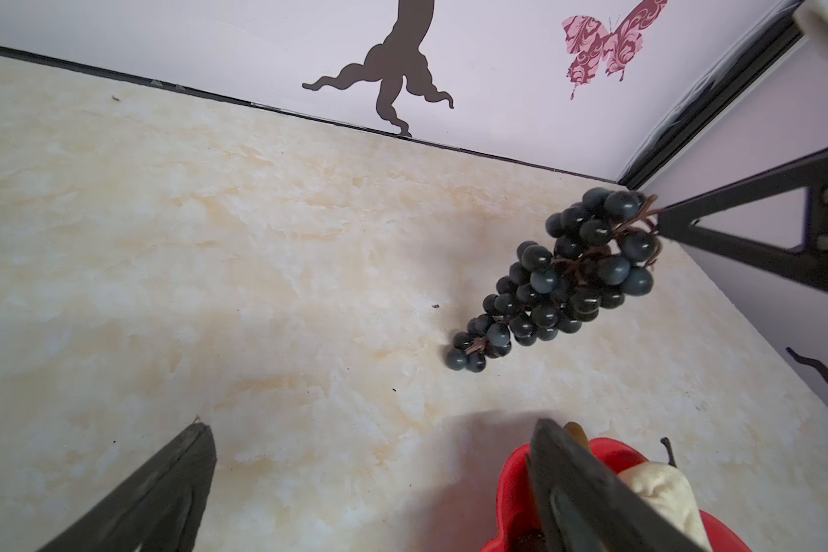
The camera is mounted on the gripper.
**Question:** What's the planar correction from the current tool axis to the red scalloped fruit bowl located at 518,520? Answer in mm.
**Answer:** The gripper should go 100 millimeters right and 161 millimeters down.

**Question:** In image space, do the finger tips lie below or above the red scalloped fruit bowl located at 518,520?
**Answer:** The finger tips appear above the red scalloped fruit bowl located at 518,520 in the photo.

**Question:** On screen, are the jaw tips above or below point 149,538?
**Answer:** In the photo, the jaw tips are above point 149,538.

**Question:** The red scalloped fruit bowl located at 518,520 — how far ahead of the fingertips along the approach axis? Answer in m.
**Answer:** Looks like 0.061 meters.

